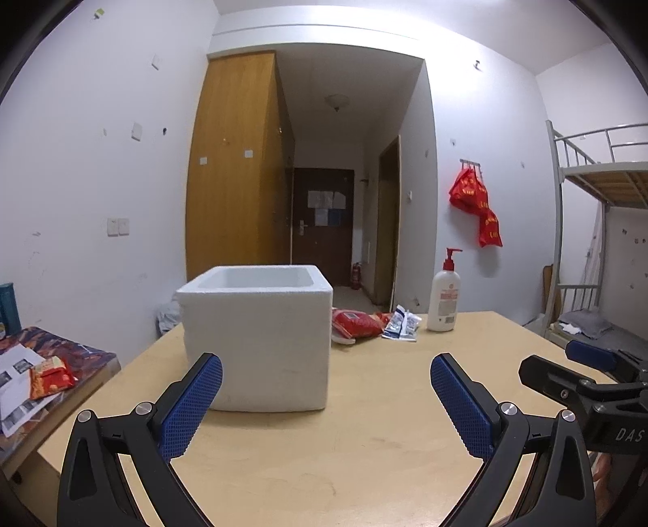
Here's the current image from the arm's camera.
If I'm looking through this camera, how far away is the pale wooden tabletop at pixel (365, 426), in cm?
about 26 cm
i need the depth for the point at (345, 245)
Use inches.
about 168 in
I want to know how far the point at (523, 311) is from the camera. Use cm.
about 182 cm
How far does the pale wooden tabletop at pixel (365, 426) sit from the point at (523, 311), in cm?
about 241 cm
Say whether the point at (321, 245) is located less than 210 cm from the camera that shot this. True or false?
false
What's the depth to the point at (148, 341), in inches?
about 46 in
